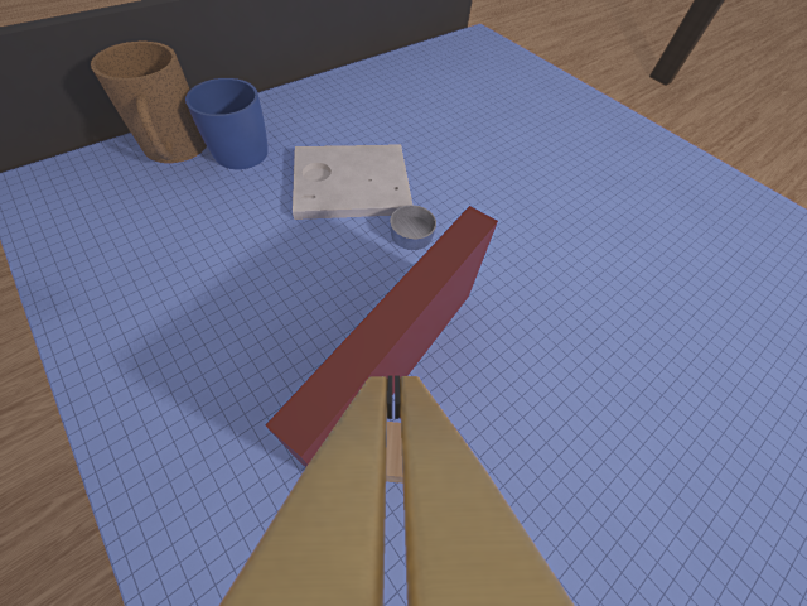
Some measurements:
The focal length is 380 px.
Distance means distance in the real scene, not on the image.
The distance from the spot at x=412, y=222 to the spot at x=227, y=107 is 0.278 meters.
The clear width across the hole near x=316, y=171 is 0.035 meters.
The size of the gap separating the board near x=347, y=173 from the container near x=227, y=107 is 0.035 meters.
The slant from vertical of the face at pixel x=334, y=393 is 90 degrees.
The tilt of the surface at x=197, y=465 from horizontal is 0 degrees.
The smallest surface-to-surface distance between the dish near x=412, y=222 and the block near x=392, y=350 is 0.051 meters.
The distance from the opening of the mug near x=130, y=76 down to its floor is 0.096 meters.
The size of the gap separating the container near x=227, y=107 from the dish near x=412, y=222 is 0.191 meters.
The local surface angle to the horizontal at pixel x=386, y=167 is 0 degrees.
